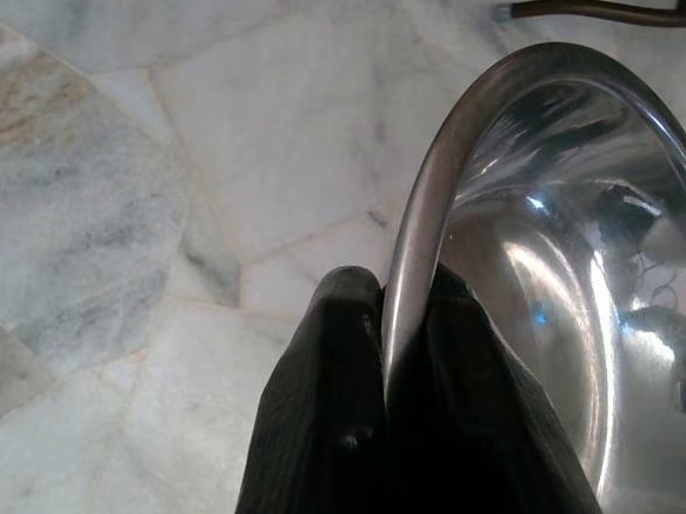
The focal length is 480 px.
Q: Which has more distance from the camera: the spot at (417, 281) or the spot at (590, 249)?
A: The spot at (590, 249)
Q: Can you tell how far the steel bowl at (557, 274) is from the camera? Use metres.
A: 0.169 m
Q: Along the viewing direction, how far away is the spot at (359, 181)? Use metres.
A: 0.714 m
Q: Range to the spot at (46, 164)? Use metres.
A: 0.691 m
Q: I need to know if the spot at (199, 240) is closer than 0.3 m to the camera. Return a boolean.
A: False
